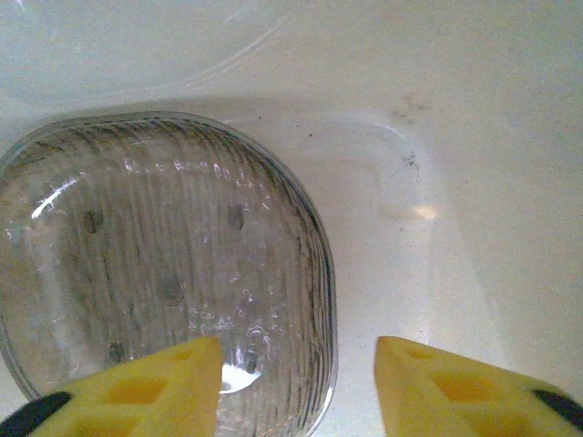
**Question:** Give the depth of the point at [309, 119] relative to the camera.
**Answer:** Looking through the camera, the point at [309, 119] is about 0.144 m away.

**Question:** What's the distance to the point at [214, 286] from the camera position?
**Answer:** Looking through the camera, the point at [214, 286] is about 0.153 m away.

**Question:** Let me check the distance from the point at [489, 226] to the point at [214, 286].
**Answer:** The Euclidean distance from the point at [489, 226] to the point at [214, 286] measures 0.117 m.

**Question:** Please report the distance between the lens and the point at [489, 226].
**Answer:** Relative to the camera, the point at [489, 226] sits at a depth of 0.145 m.

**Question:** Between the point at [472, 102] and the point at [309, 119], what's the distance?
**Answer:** The point at [309, 119] lies at a distance from the point at [472, 102] of about 0.063 m.

